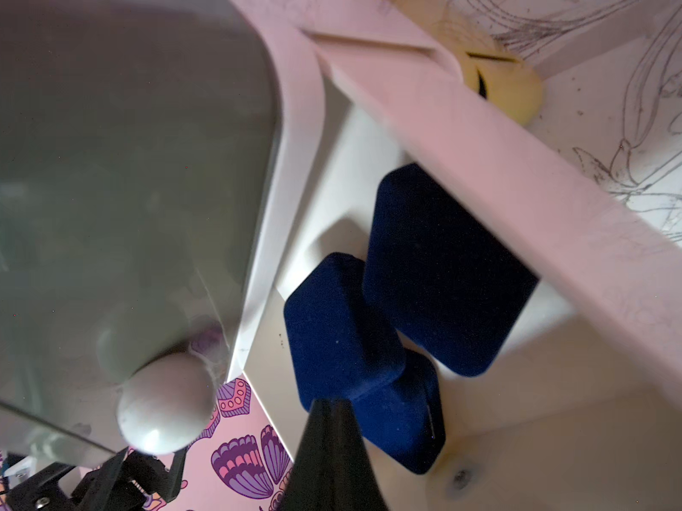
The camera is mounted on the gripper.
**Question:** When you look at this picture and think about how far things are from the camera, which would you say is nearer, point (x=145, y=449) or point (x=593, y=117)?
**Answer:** Point (x=145, y=449)

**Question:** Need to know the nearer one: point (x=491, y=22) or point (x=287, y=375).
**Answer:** Point (x=491, y=22)

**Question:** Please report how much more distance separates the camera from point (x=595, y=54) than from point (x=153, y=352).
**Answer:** 3.3 cm

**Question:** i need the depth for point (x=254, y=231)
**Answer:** 7.7 cm

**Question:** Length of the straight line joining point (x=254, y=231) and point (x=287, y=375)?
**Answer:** 15.0 cm

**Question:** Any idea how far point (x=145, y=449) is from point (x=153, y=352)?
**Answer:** 2.8 cm

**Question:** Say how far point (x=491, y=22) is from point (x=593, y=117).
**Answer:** 6.6 cm

